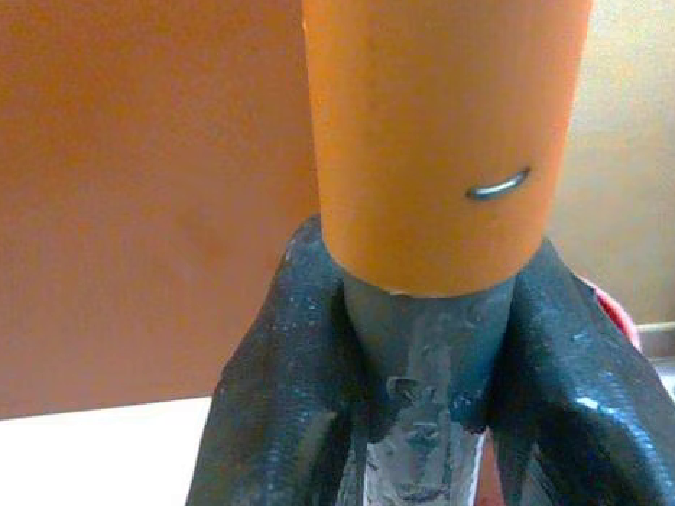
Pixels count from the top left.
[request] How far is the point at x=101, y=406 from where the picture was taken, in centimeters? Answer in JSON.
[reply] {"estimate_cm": 103.9}
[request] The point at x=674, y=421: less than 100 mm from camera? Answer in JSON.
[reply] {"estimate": true}
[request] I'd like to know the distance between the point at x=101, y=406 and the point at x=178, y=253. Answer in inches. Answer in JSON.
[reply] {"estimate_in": 14.4}
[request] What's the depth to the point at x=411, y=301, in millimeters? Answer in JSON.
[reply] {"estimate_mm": 61}
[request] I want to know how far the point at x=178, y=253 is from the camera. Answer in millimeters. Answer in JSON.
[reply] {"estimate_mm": 854}
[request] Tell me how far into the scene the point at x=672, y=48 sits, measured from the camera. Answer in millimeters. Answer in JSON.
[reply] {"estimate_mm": 717}
